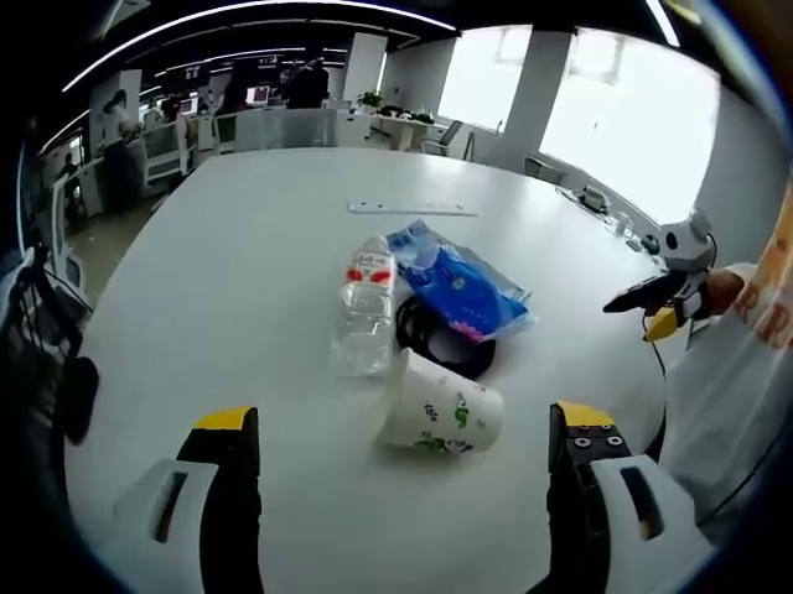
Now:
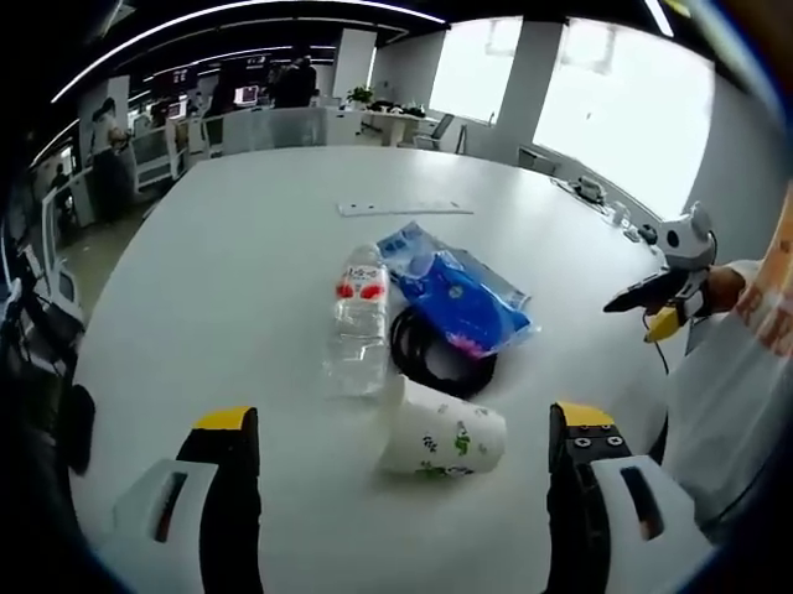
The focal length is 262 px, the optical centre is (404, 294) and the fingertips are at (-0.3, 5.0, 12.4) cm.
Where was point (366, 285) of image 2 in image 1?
[375, 270]
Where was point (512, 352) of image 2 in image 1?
[511, 339]
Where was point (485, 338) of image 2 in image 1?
[485, 325]
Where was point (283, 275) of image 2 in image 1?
[295, 263]
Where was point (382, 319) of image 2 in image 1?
[389, 302]
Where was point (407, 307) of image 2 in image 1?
[411, 296]
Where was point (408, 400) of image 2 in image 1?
[411, 369]
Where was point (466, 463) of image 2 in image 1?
[465, 437]
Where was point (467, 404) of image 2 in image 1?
[467, 379]
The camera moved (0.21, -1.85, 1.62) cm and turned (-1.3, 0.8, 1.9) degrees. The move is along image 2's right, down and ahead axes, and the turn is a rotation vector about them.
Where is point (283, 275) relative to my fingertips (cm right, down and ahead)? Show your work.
In image 1: (295, 263)
Lens distortion: too large to triangulate
Depth by eye ≈ 29.9 cm
Right of the camera ≈ -15.0 cm
Down from the camera ≈ -2.4 cm
From the fingertips = (right, down, depth) - fingertips = (-15.0, -2.4, 29.9) - (-0.3, 5.0, 12.4) = (-14.7, -7.4, 17.5) cm
Would the fingertips close on that exact spot? no
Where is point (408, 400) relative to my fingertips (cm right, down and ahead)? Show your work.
In image 1: (411, 369)
Lens distortion: too large to triangulate
Depth by eye ≈ 14.0 cm
Right of the camera ≈ 0.2 cm
Down from the camera ≈ 6.0 cm
From the fingertips = (right, down, depth) - fingertips = (0.2, 6.0, 14.0) - (-0.3, 5.0, 12.4) = (0.5, 1.0, 1.6) cm
Would the fingertips close on that exact spot? no
